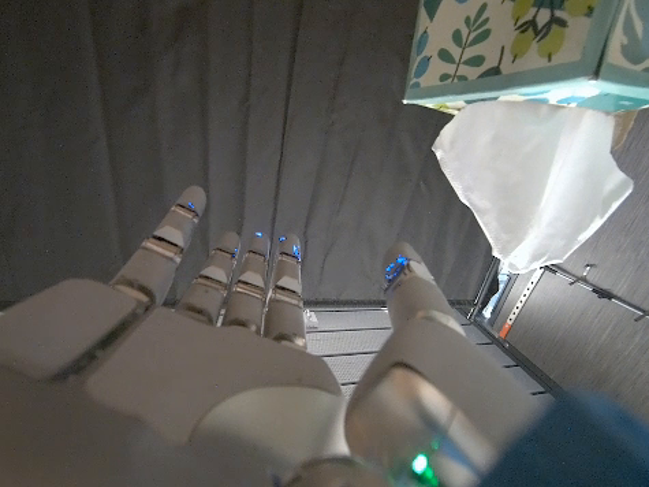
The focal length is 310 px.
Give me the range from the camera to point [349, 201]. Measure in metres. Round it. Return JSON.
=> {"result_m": 0.84}
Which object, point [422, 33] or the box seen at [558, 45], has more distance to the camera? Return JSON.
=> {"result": "point [422, 33]"}
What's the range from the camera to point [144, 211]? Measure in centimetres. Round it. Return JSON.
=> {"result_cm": 66}
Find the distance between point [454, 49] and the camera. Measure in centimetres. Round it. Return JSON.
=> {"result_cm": 18}
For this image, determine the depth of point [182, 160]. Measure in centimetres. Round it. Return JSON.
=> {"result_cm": 65}
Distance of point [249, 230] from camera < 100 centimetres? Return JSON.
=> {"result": true}
